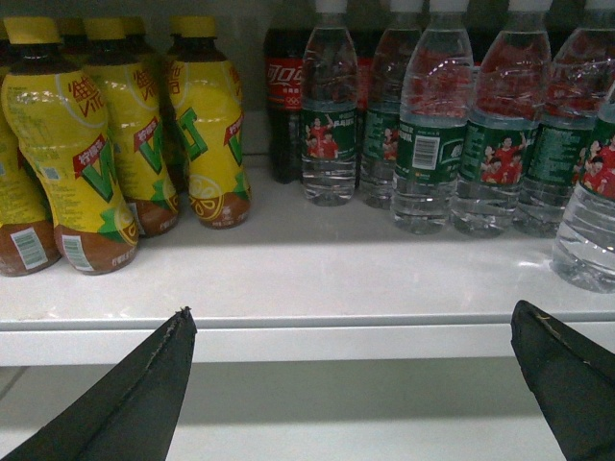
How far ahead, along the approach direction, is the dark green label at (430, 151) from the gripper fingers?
around 10.8 in
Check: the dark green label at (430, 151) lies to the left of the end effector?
no
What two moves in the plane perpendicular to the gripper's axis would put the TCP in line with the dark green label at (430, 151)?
right by 3.9 in, down by 1.6 in
